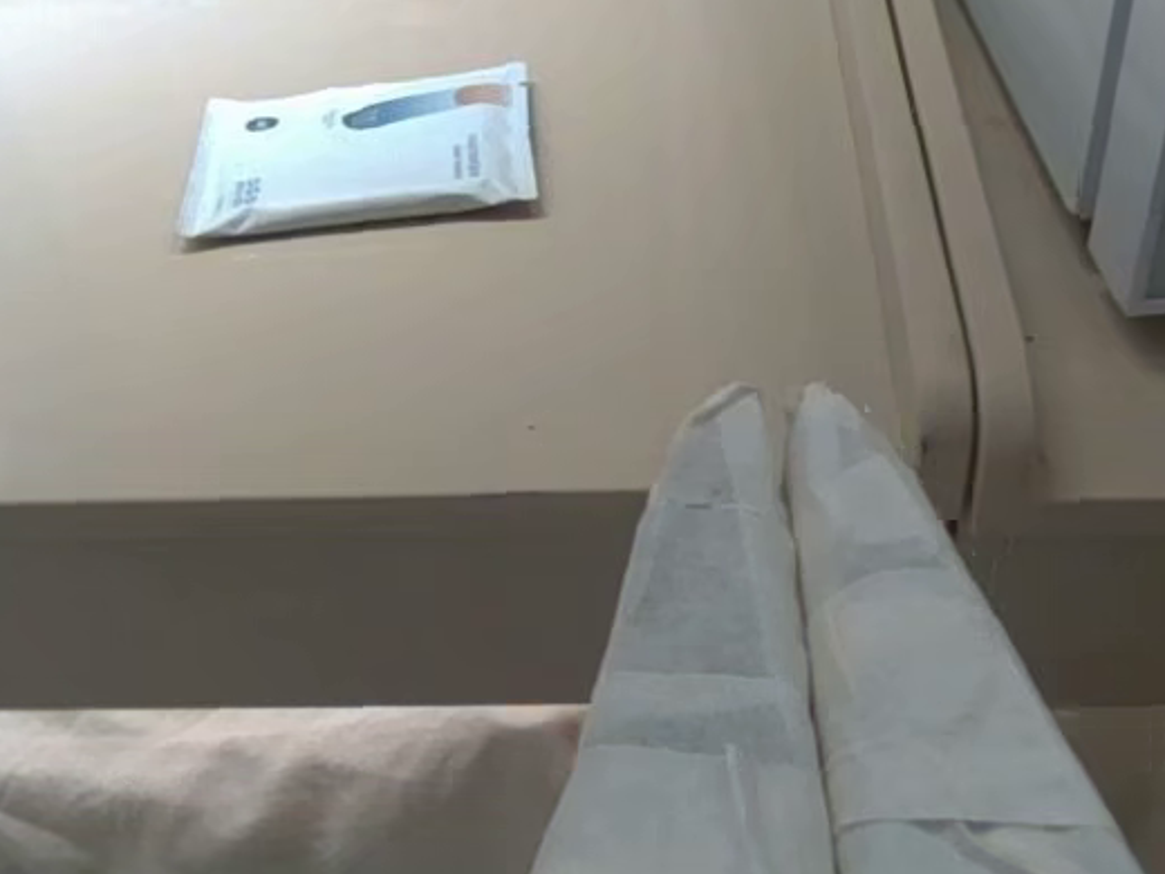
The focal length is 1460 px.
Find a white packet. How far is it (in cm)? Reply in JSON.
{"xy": [386, 151], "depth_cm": 52.8}
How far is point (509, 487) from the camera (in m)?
0.40
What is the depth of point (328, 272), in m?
0.48
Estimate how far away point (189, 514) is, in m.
0.41
